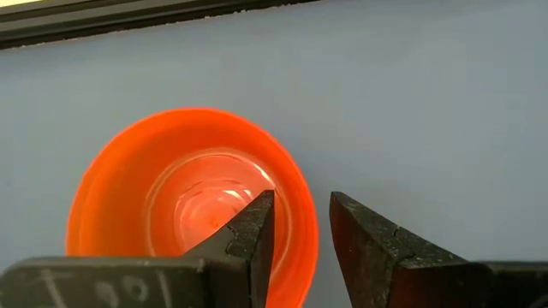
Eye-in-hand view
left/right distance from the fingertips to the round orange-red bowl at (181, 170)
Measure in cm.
6.4 to the left
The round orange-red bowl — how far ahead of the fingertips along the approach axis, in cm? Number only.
4.7
